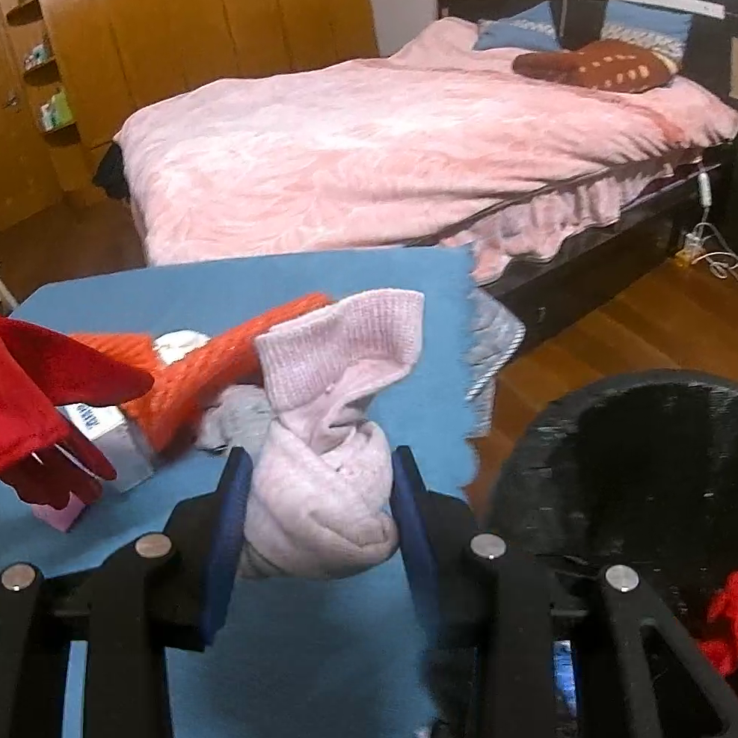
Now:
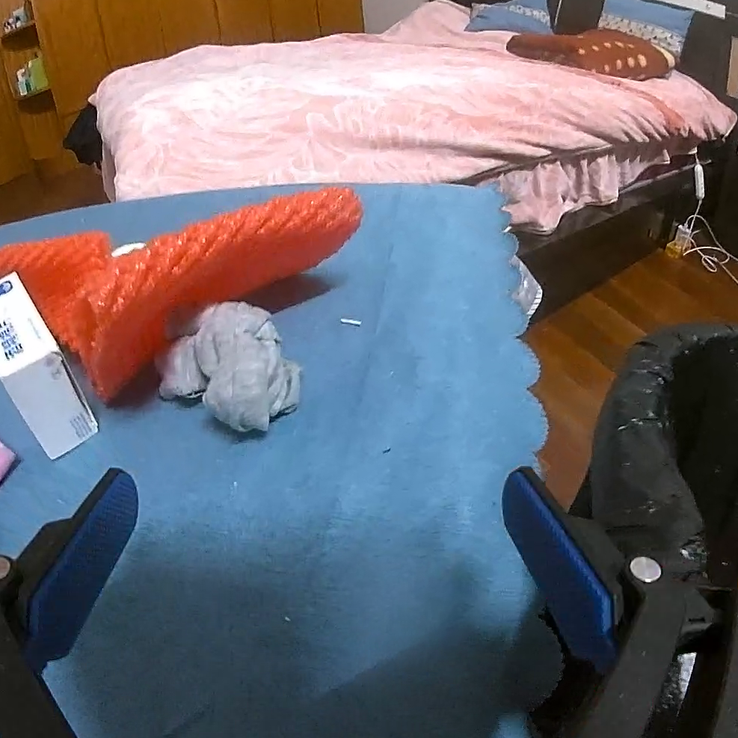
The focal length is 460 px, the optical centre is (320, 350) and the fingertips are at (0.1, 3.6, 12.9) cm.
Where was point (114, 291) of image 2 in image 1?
[163, 395]
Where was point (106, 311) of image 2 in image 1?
[159, 408]
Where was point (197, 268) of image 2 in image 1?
[216, 371]
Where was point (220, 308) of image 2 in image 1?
[236, 390]
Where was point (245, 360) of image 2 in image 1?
[252, 429]
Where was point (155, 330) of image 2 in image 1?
[191, 405]
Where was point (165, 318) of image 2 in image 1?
[197, 396]
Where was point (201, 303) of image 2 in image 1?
[223, 385]
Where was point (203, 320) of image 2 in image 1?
[224, 398]
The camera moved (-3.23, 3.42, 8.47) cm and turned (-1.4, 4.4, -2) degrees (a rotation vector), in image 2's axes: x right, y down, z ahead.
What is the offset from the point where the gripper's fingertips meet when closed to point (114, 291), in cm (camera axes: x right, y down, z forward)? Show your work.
Same point in image 1: (163, 395)
Lens distortion: too large to triangulate
Estimated depth ≈ 14.1 cm
Right of the camera ≈ -6.9 cm
Down from the camera ≈ -1.9 cm
Offset = (right, down, depth) - fingertips = (-6.9, -1.9, 14.1) - (0.1, 3.6, 12.9) = (-7.0, -5.5, 1.2) cm
Would the fingertips close on that exact spot? no
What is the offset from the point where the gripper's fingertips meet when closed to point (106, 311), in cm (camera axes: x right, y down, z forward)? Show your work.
Same point in image 1: (159, 408)
Lens distortion: too large to triangulate
Estimated depth ≈ 14.1 cm
Right of the camera ≈ -7.2 cm
Down from the camera ≈ -1.3 cm
Offset = (right, down, depth) - fingertips = (-7.2, -1.3, 14.1) - (0.1, 3.6, 12.9) = (-7.3, -4.9, 1.2) cm
Would the fingertips close on that exact spot? no
